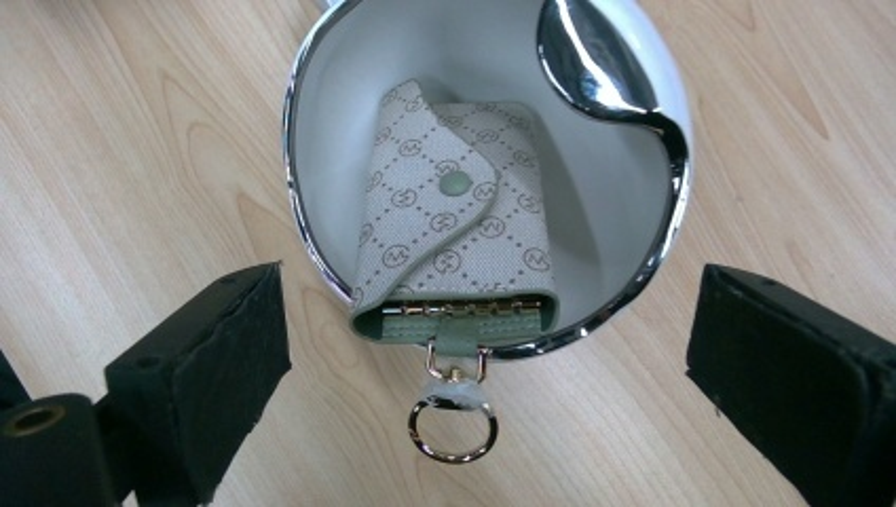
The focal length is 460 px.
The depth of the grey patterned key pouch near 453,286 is 13.6 centimeters.
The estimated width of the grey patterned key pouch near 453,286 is 6.0 centimeters.
